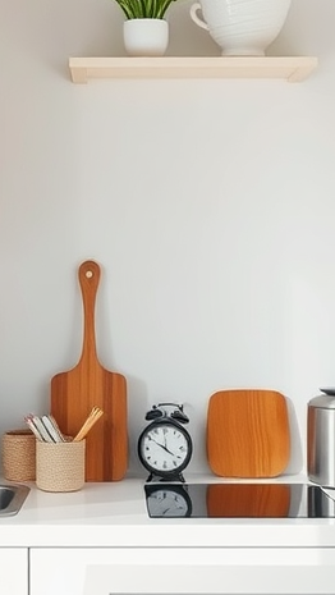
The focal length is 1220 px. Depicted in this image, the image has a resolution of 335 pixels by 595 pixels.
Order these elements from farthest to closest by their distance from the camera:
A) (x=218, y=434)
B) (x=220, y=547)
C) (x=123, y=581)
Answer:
(x=218, y=434)
(x=220, y=547)
(x=123, y=581)

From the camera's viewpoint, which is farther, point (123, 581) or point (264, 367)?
point (264, 367)

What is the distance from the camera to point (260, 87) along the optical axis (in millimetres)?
3318

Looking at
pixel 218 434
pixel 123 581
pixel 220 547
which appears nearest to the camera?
pixel 123 581

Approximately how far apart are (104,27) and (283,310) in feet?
2.98

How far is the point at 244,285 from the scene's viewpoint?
3.33 m

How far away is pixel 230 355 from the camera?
3.33 meters

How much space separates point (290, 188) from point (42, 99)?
0.72m

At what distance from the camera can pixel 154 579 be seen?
6.94 feet

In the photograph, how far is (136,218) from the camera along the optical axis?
3321mm

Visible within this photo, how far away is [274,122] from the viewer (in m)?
3.32

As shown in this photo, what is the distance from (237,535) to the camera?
270 centimetres

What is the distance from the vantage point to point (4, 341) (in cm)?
331

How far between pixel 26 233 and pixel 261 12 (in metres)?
0.85

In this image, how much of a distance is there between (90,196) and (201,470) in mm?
809

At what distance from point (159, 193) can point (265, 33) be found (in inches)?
20.3

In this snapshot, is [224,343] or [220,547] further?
[224,343]

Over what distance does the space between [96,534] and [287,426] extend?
31.0 inches

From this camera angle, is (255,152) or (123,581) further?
(255,152)

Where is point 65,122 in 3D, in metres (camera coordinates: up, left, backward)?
(0.48, 0.28, -3.30)

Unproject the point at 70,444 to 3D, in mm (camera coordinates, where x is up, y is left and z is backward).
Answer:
(-366, 240, -3011)

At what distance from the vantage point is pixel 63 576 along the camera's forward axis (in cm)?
270

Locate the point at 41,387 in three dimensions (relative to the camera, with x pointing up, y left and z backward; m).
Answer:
(-0.25, 0.34, -3.32)
